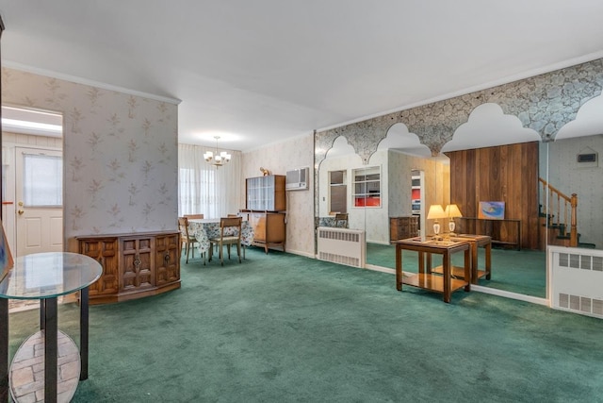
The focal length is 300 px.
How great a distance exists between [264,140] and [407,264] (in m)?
4.10

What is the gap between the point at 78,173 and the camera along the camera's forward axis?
3.38 metres

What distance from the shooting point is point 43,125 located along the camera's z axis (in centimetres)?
487

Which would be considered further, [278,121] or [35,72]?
[278,121]

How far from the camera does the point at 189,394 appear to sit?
5.71ft

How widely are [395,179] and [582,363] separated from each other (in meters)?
3.38

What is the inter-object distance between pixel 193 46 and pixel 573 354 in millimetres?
3989

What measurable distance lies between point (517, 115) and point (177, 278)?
4.62m

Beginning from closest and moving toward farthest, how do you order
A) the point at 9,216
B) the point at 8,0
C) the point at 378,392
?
the point at 378,392, the point at 8,0, the point at 9,216

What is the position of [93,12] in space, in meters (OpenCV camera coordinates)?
(-1.58, -1.43, 2.26)

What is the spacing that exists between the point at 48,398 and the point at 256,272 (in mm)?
3409

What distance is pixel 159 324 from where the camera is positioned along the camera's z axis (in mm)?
2762

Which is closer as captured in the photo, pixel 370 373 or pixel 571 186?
pixel 370 373

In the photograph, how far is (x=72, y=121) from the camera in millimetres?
3346

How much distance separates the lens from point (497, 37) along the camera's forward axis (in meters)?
2.60

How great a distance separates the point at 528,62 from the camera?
10.1 ft

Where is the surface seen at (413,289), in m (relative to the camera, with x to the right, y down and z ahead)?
(1.44, 1.13, 3.83)

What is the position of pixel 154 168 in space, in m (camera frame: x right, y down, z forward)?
(-1.92, -0.43, 3.90)

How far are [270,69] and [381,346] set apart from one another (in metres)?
2.90

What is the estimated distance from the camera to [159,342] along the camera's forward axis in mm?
2400

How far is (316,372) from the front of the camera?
1.98 metres

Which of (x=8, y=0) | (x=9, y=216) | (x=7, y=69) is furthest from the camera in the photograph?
(x=9, y=216)

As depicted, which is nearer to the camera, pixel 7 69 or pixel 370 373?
pixel 370 373
